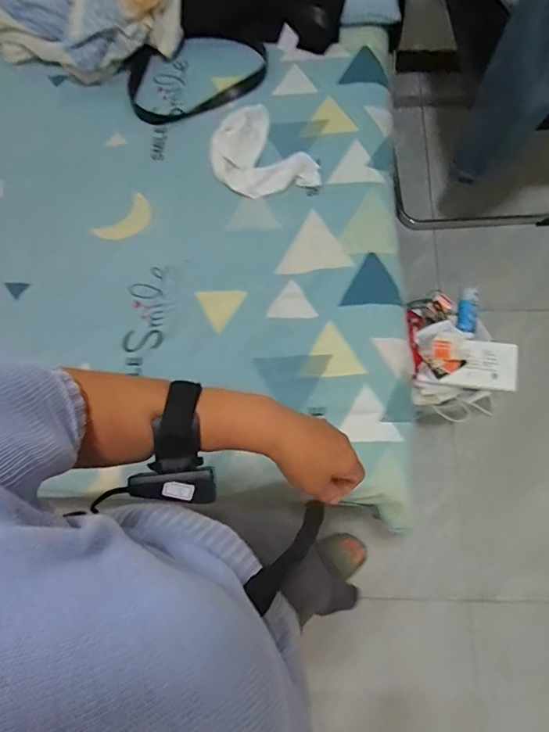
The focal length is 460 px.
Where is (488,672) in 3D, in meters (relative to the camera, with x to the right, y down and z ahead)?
(0.540, 0.775, 1.172)

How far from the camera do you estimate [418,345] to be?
3.569ft

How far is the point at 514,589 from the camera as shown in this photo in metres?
1.224

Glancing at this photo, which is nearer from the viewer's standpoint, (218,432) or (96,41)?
(218,432)

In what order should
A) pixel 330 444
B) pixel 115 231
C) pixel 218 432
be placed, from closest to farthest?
pixel 218 432 → pixel 330 444 → pixel 115 231

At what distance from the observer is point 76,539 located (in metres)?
0.194

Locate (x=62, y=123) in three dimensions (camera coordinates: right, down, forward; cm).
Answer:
(-49.8, -57.2, 109.5)

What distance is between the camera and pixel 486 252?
1.537m

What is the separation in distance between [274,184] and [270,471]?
23.40 inches

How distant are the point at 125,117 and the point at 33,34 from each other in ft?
1.046

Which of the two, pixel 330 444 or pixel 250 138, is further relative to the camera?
pixel 250 138

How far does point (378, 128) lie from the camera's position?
999 mm

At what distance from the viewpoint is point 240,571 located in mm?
414

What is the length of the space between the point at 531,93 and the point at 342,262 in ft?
1.657

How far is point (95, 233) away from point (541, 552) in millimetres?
1376

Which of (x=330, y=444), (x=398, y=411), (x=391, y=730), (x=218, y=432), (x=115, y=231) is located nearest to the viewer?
(x=218, y=432)

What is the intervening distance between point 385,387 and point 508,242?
0.977 m

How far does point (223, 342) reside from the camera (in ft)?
2.919

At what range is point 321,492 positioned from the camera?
1.397 feet

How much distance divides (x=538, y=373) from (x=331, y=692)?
1.008m

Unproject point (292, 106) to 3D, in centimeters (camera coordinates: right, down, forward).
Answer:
(3.9, -57.2, 102.6)

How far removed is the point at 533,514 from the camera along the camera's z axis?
126.4 centimetres

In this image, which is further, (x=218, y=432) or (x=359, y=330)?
(x=359, y=330)
